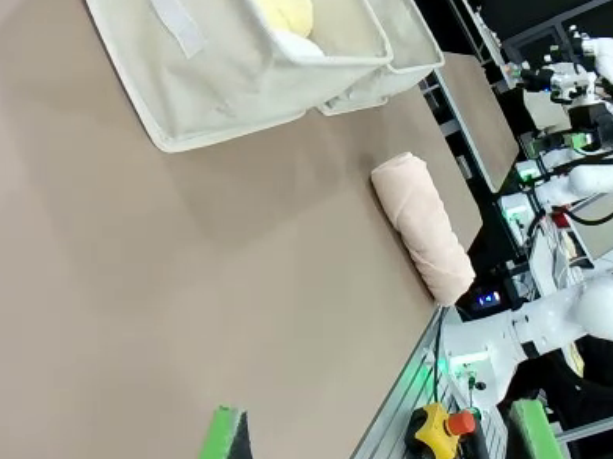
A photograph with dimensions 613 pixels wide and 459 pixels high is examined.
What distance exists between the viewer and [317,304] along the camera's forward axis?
1.799ft

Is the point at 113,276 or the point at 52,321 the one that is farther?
the point at 113,276

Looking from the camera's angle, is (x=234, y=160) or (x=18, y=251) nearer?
(x=18, y=251)

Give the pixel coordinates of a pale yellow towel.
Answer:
[276,5]

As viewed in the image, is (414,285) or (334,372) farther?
(414,285)

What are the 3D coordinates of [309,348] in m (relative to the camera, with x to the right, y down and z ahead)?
(0.002, 0.107, 0.507)

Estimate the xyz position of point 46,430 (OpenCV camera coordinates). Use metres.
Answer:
(-0.145, 0.106, 0.276)

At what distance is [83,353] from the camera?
12.54 inches

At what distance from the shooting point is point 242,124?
51.0 cm

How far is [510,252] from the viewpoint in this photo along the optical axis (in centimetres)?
200.7

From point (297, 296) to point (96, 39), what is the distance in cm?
29.0

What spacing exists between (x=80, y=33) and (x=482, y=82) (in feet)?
8.44

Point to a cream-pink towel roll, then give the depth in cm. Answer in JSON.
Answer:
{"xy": [420, 223], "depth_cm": 74.7}

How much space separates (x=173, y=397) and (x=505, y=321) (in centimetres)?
86.3

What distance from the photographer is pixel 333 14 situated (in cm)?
63.7

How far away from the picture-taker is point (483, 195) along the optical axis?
2025 millimetres

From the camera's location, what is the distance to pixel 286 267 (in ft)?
1.75

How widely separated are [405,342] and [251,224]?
26.9 cm

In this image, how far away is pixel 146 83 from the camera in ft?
1.44
